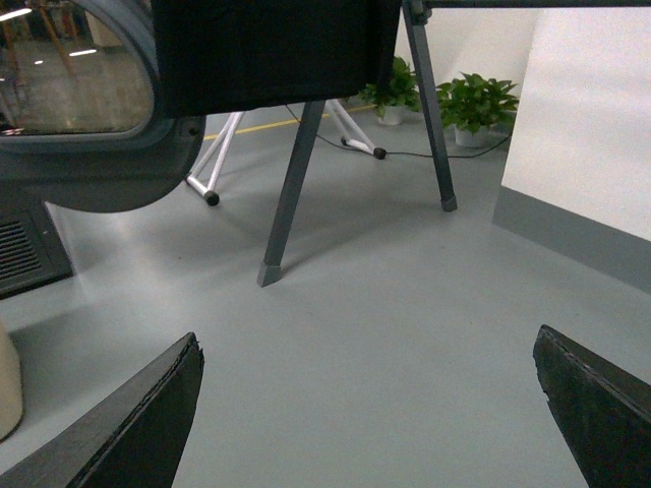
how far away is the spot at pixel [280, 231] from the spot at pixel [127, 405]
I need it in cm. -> Close to 92.1cm.
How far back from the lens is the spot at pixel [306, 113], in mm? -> Maybe 865mm.
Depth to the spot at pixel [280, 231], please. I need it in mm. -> It's about 989mm away.
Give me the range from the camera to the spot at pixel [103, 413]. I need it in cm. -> I'd estimate 7.3cm.
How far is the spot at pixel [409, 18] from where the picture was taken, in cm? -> The camera is 101.5cm from the spot at pixel [409, 18].
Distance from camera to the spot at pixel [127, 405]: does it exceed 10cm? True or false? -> False.
